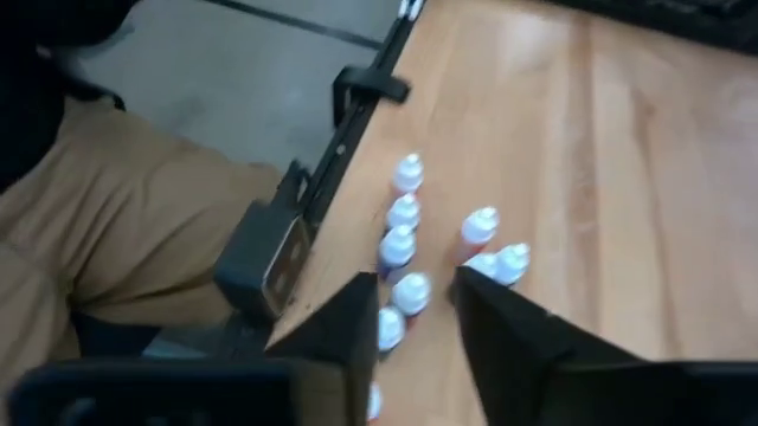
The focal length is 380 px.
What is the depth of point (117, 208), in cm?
49.6
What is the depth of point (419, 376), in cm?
20.4
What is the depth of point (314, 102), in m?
1.46
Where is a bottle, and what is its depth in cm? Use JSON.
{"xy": [398, 241], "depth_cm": 19.9}
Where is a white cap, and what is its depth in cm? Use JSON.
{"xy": [411, 290], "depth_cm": 19.1}
